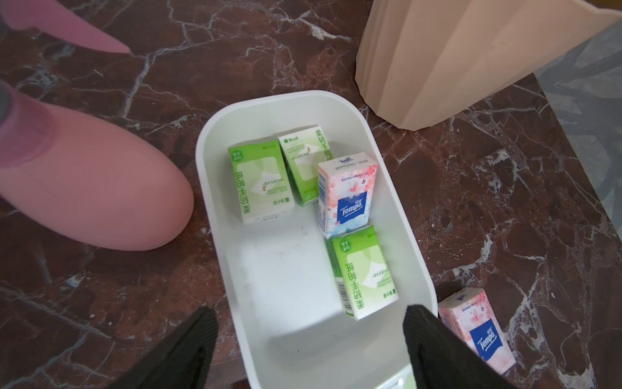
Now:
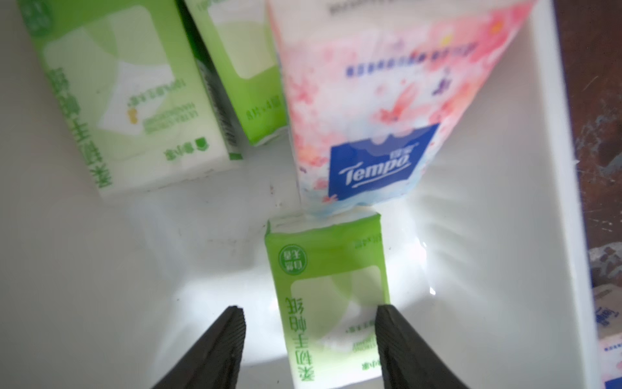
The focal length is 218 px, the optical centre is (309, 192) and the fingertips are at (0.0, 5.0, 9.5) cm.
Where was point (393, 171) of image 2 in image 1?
[357, 209]
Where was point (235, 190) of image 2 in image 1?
[285, 227]
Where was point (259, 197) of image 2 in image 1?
[296, 231]
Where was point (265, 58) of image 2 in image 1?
[311, 175]
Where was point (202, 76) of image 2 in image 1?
[288, 179]
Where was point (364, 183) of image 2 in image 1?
[348, 214]
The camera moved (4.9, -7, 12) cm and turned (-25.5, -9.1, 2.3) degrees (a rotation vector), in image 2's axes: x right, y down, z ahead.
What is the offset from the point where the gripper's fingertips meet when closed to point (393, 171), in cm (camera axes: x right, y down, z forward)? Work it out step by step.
Same point in image 1: (357, 209)
Lens distortion: small
Corrected for the turn = (357, 209) rotated by (25.5, 9.1, -2.3) degrees = (399, 103)
Shift in y = 103 - 171 = -68 px
Pixels from centre = 103 - 192 = -89 px
Depth = (focal length * move down - pixels from centre * move ahead) / shift = (218 * (-7) - (-89) * 12) / (-68) = (-1526 - (-1068)) / (-68) = -458 / (-68) = 6.7 cm
Right of the camera = (x - centre x) * depth / focal length = (393 - 309) * 6.7 / 218 = 2.6 cm
Down from the camera = (y - centre y) * depth / focal length = (171 - 192) * 6.7 / 218 = -0.6 cm
From the fingertips = (right, down, depth) - fingertips = (2.6, -0.6, 6.7) - (0.0, 5.0, 9.5) = (2.6, -5.6, -2.8) cm
Between the fingers? no
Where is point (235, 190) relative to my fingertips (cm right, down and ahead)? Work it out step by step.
Same point in image 1: (285, 227)
Lens distortion: small
Corrected for the turn = (285, 227) rotated by (25.5, 9.1, -2.3) degrees = (320, 128)
Shift in x = 320 - 235 = 85 px
Pixels from centre = 320 - 309 = 11 px
Depth = (focal length * move right - pixels from centre * move ahead) / shift = (218 * 4.9 - 11 * 12) / 85 = (1068.2 - 132) / 85 = 936.2 / 85 = 11.0 cm
Right of the camera = (x - centre x) * depth / focal length = (235 - 309) * 11.0 / 218 = -3.7 cm
Down from the camera = (y - centre y) * depth / focal length = (190 - 192) * 11.0 / 218 = -0.1 cm
From the fingertips = (right, down, depth) - fingertips = (-3.7, -0.1, 11.0) - (0.0, 5.0, 9.5) = (-3.7, -5.1, 1.5) cm
Between the fingers? no
